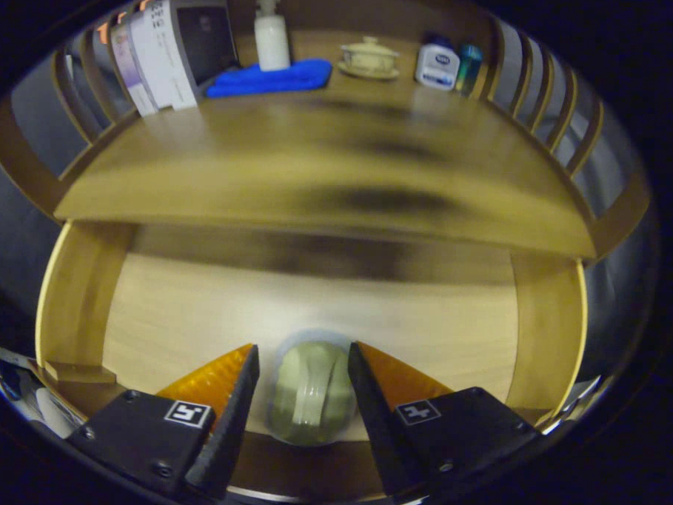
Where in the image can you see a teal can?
(469, 67)

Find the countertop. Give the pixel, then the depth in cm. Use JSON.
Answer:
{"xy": [329, 177], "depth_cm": 13.0}

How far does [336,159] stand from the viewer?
138 mm

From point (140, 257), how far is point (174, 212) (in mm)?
178

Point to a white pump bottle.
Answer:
(271, 34)

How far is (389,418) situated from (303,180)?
0.450 ft

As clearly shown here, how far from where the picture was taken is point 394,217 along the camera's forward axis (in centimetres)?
11.9

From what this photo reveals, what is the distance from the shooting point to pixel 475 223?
122 millimetres

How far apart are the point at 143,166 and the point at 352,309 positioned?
23.2 cm

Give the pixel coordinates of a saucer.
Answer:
(369, 75)

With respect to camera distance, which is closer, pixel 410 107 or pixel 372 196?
pixel 372 196

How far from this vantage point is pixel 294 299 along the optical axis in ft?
0.687

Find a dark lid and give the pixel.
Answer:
(438, 40)

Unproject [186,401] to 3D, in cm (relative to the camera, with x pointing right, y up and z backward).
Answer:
(-5.7, -7.0, -6.2)

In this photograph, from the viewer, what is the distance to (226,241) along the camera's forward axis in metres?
0.233

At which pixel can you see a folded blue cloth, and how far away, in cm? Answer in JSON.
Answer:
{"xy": [269, 78], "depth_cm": 19.0}

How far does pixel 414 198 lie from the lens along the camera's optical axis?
4.98 inches

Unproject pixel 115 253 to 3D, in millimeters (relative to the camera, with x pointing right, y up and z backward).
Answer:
(-263, -1, -194)

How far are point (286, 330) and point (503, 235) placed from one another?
18.7cm

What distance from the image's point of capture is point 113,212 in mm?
111

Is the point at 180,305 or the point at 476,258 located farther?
the point at 476,258

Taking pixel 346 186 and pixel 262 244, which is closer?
pixel 346 186

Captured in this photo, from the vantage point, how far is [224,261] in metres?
0.223
